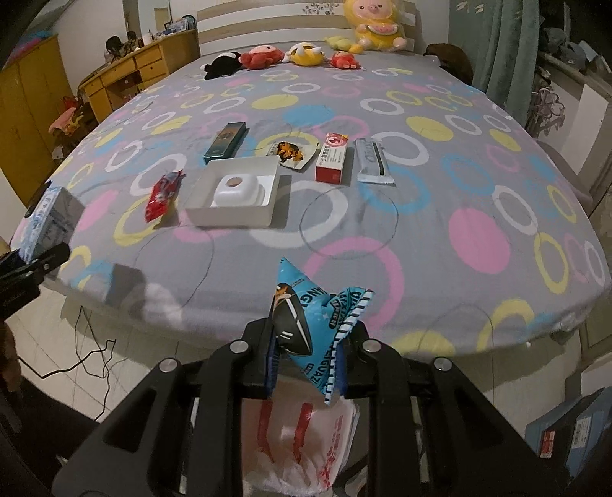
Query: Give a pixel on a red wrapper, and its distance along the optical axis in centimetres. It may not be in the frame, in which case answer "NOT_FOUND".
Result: x=163, y=195, 25 centimetres
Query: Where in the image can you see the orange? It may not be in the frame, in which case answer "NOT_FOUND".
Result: NOT_FOUND
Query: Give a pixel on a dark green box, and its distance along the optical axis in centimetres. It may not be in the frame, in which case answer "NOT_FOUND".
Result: x=226, y=139, 34 centimetres
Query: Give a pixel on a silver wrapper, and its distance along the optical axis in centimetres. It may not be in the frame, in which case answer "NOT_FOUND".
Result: x=373, y=163, 30 centimetres
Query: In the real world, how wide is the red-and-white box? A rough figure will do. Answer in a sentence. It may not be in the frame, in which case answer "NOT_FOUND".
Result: To grasp the red-and-white box, the gripper must open about 3 centimetres.
